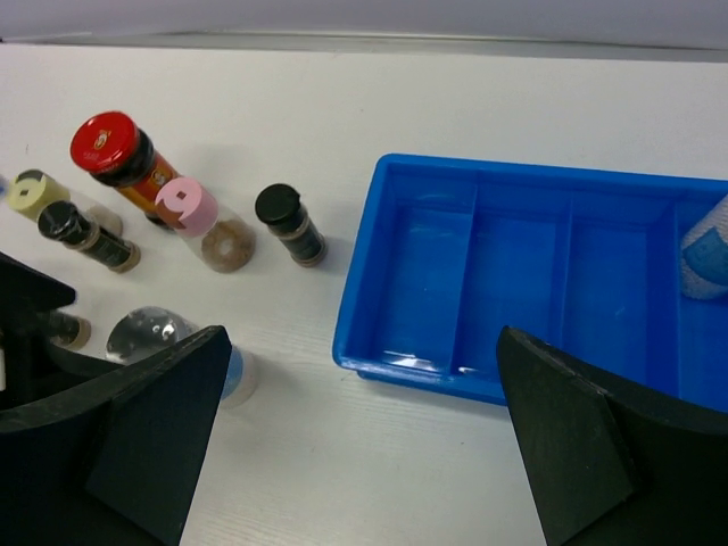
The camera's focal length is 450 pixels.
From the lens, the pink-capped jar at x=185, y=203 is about 0.401 meters away.
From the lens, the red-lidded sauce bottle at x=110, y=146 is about 0.407 meters away.
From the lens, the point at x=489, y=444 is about 0.382 meters away.
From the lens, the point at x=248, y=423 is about 0.424 meters away.
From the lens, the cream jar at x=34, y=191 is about 0.440 meters away.
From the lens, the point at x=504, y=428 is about 0.385 meters away.
